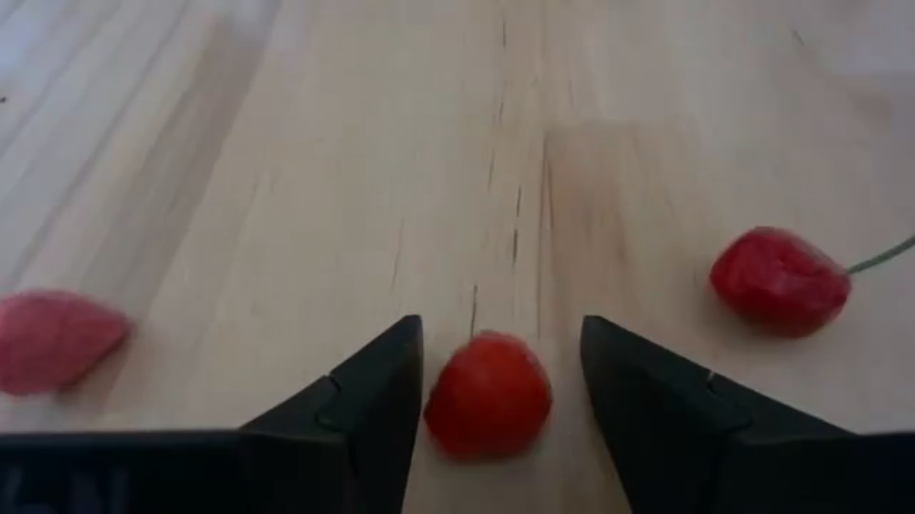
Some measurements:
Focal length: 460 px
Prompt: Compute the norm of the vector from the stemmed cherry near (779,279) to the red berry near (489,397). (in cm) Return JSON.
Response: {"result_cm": 6.6}

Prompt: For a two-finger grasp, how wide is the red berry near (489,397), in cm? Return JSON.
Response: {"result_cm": 2.4}

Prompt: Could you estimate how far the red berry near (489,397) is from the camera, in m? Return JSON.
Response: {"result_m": 0.094}

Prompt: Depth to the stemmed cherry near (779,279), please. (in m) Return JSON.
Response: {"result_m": 0.097}

